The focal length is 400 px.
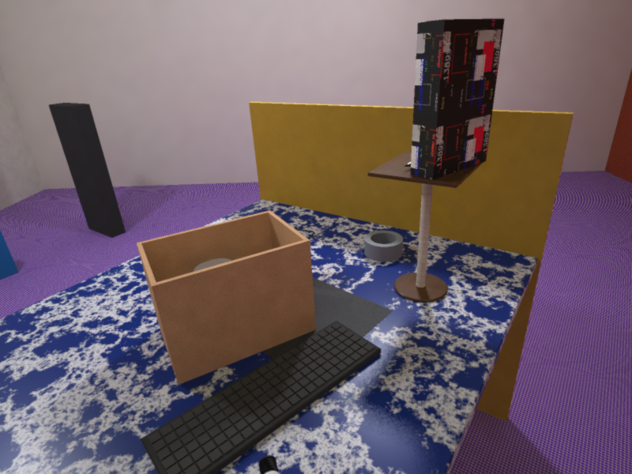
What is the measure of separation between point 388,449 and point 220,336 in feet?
1.174

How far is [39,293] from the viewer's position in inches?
91.84

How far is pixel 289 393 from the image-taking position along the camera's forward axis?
70.2cm

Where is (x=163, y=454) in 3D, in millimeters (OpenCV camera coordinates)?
(-233, 331, 606)

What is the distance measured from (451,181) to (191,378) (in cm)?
62.7

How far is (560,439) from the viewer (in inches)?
51.72

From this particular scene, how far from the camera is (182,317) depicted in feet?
2.329

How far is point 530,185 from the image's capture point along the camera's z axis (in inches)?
41.54

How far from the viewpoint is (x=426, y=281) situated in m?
1.021

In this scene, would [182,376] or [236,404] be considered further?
[182,376]

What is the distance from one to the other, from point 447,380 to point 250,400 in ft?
1.172

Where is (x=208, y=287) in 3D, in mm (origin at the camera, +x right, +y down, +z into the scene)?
(-194, 91, 715)

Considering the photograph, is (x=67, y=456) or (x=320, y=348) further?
(x=320, y=348)

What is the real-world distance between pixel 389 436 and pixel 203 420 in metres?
0.305

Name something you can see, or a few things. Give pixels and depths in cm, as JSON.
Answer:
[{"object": "keyboard", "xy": [257, 403], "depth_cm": 68.5}, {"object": "box", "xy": [453, 94], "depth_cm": 73.2}]

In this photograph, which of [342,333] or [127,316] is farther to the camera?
[127,316]

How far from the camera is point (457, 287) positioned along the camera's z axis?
1001 mm

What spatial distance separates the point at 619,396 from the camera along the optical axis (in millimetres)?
1457
